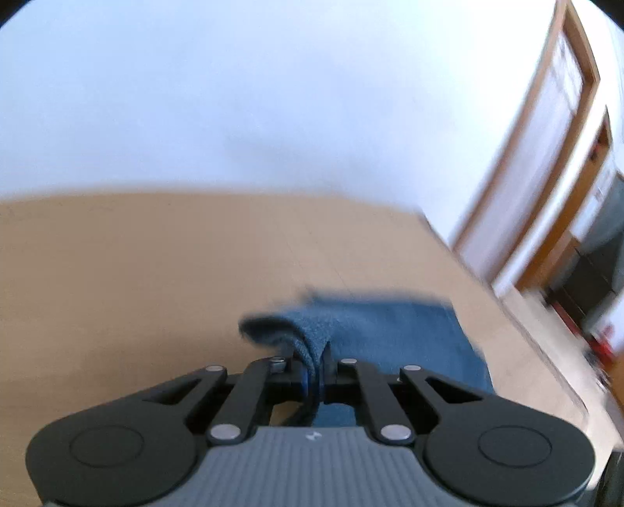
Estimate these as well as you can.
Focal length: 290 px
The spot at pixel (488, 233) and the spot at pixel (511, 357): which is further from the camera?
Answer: the spot at pixel (488, 233)
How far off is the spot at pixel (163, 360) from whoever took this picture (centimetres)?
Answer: 29.3 centimeters
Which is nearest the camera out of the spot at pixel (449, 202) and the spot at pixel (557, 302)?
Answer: the spot at pixel (449, 202)
